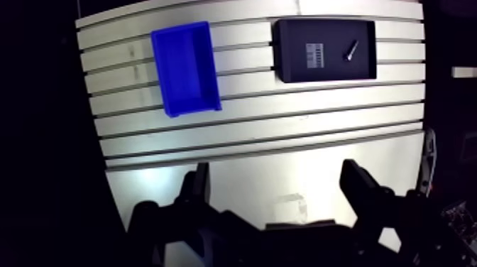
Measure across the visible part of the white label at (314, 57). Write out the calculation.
Real span: about 5.0 cm
Endpoints: (314, 43), (315, 68)
Span in the image = sqrt((315 - 314)^2 + (68 - 43)^2) = 25 px
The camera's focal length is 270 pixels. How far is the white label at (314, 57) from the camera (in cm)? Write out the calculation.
Depth = focal length * real span / span in the image = 270 * 5.0 / 25 = 54.0 cm
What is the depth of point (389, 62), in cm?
52.9
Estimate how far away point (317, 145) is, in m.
0.585
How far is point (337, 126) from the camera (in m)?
0.573
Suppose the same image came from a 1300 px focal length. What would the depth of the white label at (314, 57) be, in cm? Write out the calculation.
Depth = focal length * real span / span in the image = 1300 * 5.0 / 25 = 260.0 cm
